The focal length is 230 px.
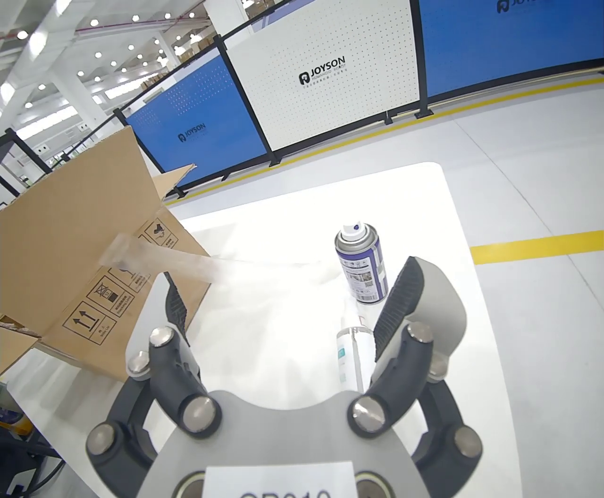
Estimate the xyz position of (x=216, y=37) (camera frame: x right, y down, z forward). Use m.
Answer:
(-0.672, -1.786, 1.808)

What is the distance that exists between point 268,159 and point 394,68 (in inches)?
56.46

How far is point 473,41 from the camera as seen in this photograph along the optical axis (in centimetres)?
154.6

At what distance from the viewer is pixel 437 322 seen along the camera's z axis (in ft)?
0.250

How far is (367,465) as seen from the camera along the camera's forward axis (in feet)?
0.166

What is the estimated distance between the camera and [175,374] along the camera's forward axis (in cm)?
6.9

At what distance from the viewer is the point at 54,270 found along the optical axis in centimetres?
22.6

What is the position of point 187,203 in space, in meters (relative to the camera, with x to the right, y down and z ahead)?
(-1.357, -0.560, 2.816)

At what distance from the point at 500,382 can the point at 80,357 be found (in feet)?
1.384

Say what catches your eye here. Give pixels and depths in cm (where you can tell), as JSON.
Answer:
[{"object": "clear strip", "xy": [160, 261]}, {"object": "bottle", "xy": [351, 349], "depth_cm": 20.3}, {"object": "box", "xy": [71, 245], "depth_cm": 24.0}]

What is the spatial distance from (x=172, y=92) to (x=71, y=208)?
8.606 ft

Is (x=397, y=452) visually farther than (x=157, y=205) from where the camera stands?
No

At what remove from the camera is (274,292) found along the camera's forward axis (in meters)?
0.348

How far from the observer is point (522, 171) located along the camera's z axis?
3.735 feet

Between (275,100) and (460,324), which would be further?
(275,100)

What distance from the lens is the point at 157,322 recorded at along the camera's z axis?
0.087 m

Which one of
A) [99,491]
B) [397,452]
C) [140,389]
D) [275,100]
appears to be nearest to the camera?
[397,452]

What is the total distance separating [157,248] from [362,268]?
0.292m
